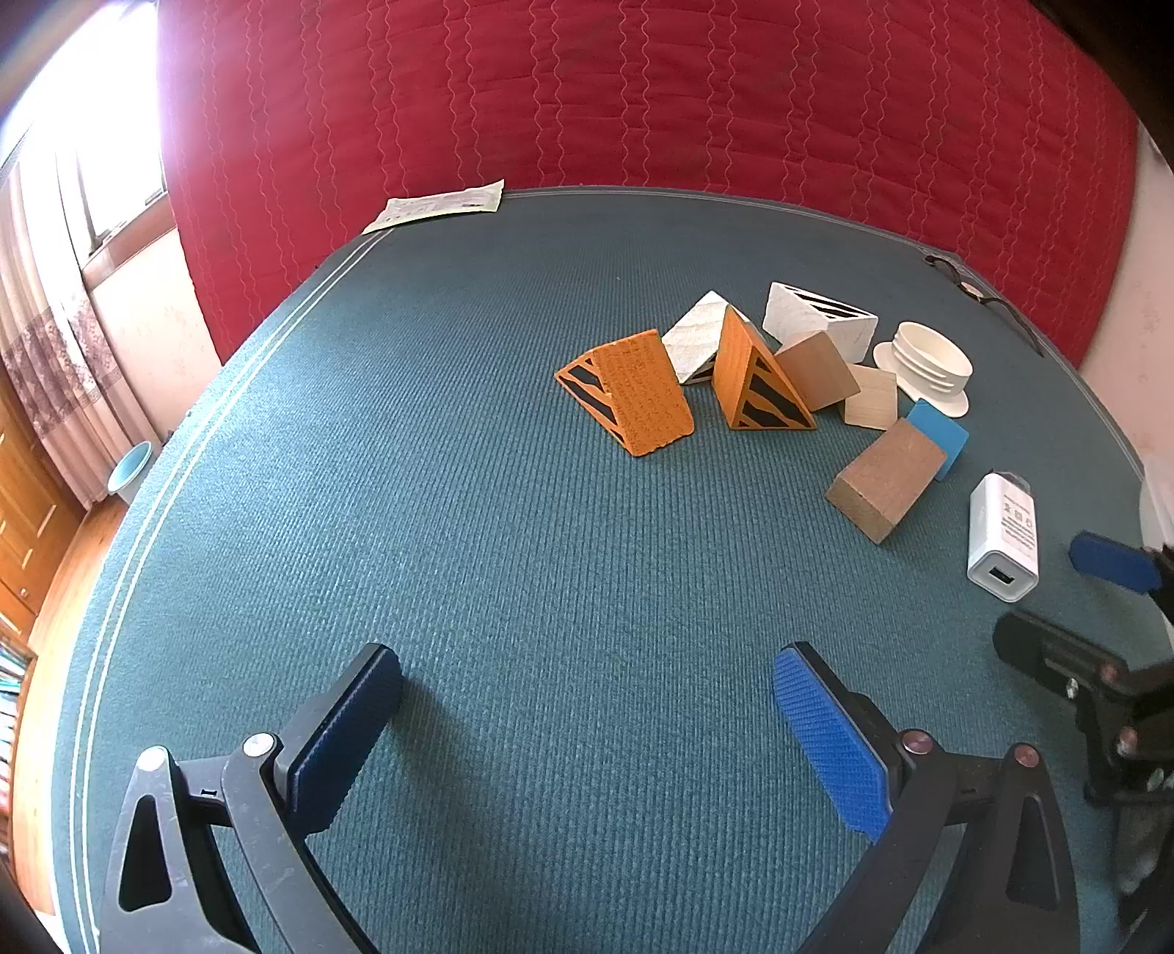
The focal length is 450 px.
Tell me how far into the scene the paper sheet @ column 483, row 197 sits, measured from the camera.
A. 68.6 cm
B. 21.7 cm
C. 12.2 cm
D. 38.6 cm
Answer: D.
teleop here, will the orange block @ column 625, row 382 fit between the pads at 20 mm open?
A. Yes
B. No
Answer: B.
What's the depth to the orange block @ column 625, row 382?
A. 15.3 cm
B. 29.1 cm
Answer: A.
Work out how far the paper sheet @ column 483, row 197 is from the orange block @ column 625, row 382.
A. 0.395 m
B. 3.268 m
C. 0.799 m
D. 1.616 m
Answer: A.
